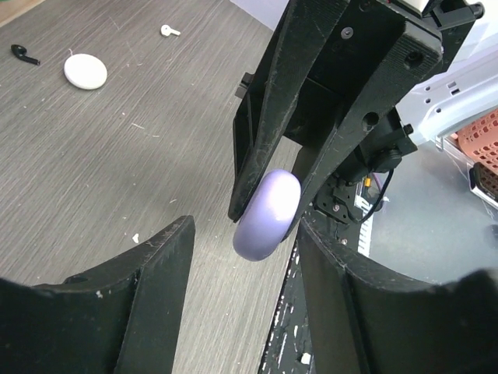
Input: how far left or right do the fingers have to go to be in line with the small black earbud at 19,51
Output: 11.0 inches to the left
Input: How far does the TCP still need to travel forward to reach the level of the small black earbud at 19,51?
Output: 11.0 inches
